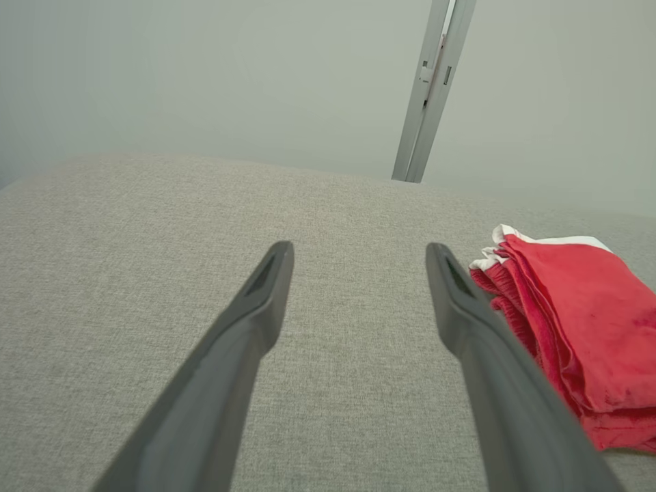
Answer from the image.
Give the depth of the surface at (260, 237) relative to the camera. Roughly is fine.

The surface at (260, 237) sits about 31cm away.

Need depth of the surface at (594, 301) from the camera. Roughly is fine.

The surface at (594, 301) sits about 22cm away.

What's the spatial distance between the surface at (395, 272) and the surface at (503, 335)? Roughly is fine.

Looks like 22cm.

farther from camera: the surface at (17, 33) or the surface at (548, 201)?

That's the surface at (548, 201).

